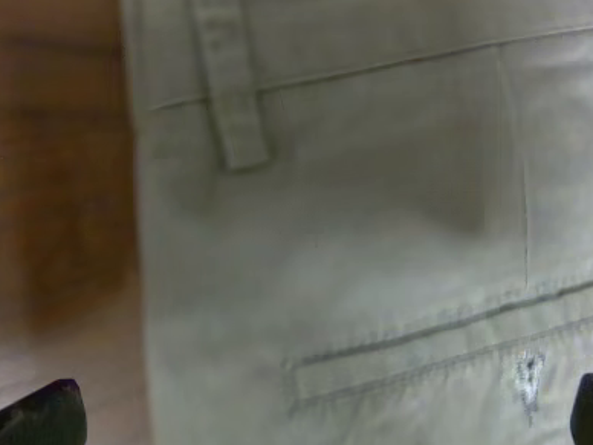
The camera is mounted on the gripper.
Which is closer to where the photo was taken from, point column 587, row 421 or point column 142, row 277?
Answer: point column 587, row 421
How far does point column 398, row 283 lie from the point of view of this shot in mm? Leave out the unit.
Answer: 142
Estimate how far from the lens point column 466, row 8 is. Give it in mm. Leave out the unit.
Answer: 144
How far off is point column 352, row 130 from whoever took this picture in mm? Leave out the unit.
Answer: 139
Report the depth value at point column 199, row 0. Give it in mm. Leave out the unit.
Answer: 129
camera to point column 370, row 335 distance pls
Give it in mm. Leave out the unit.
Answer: 142
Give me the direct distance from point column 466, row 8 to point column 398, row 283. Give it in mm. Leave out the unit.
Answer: 83
